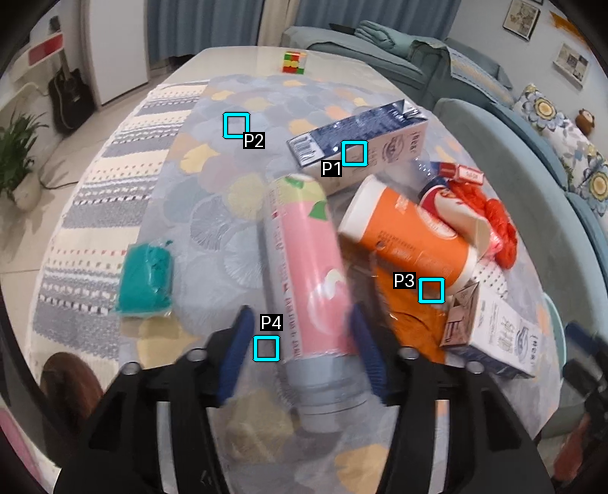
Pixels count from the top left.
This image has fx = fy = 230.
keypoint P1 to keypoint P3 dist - 13.8 cm
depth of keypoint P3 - 18.7 cm
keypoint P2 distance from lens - 27.4 cm
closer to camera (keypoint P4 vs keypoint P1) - Keypoint P4
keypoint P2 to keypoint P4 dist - 27.5 cm
